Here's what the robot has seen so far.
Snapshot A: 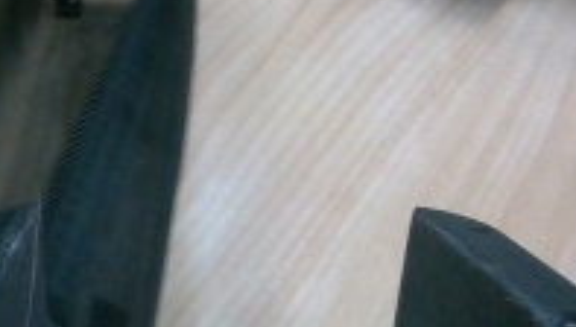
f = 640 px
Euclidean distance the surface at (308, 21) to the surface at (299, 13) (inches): 0.3
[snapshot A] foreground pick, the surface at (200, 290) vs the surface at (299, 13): surface at (200, 290)
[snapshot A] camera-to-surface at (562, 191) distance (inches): 10.0
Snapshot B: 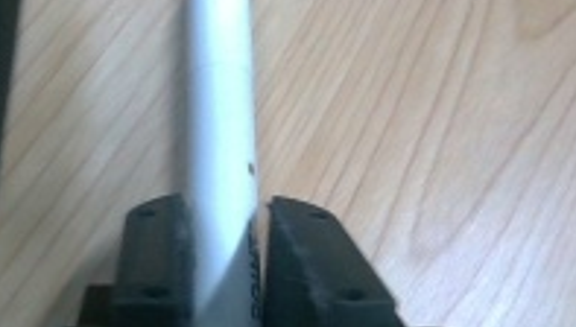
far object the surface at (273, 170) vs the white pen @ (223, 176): surface at (273, 170)
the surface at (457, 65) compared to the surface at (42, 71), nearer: surface at (42, 71)
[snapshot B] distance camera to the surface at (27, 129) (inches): 4.6
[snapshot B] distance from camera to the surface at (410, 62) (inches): 5.6
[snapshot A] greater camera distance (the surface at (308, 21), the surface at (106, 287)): surface at (308, 21)
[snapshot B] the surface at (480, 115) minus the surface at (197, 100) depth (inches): 1.1
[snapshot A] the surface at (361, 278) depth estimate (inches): 8.3
